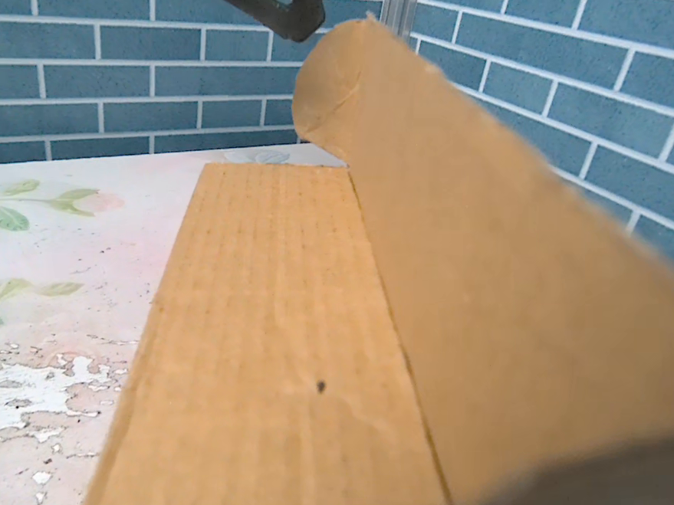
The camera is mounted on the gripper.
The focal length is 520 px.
The spot at pixel (259,93) — depth?
Answer: roughly 68.7 centimeters
In terms of depth, which comes first from the camera: the spot at pixel (160,492) or the spot at pixel (627,133)?
Answer: the spot at pixel (160,492)
depth check: the spot at pixel (94,406) beyond the spot at pixel (23,106)?
Answer: no
